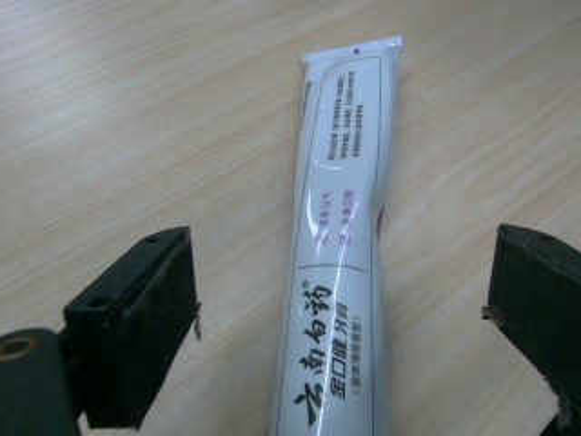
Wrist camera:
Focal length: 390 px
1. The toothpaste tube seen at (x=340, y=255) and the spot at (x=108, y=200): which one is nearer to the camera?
the toothpaste tube seen at (x=340, y=255)
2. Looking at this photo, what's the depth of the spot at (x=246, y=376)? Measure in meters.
0.118m
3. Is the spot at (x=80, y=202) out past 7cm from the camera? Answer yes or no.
yes
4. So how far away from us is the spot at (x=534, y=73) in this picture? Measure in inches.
7.5in
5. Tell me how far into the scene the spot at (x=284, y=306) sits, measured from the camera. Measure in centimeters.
10.8cm
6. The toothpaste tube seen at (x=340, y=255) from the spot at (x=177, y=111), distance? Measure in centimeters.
11.0cm
